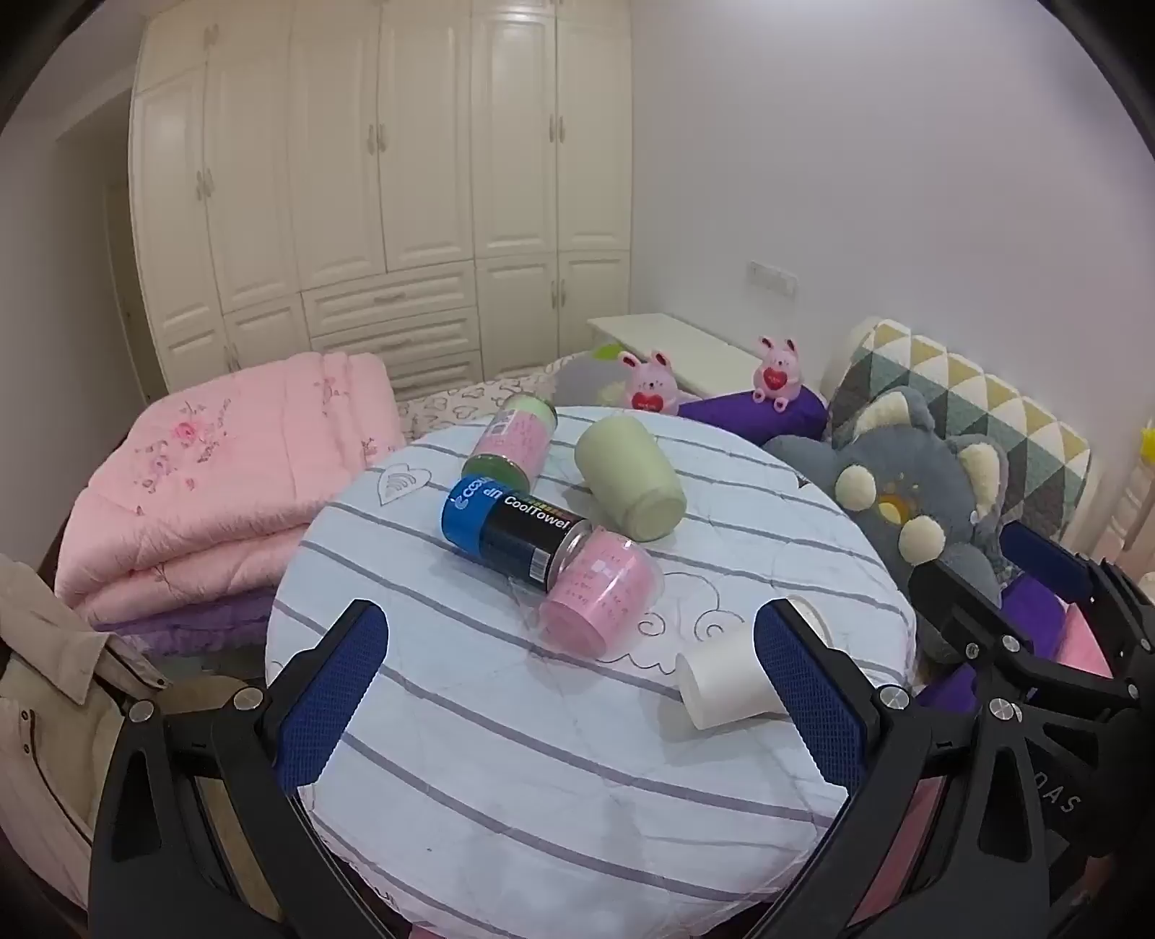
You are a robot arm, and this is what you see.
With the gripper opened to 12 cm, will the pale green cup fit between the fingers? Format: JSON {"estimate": true}
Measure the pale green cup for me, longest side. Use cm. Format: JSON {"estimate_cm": 12.1}
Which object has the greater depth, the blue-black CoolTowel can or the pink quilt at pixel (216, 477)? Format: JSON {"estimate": "pink quilt"}
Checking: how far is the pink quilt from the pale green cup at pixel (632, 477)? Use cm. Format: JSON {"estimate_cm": 85.6}
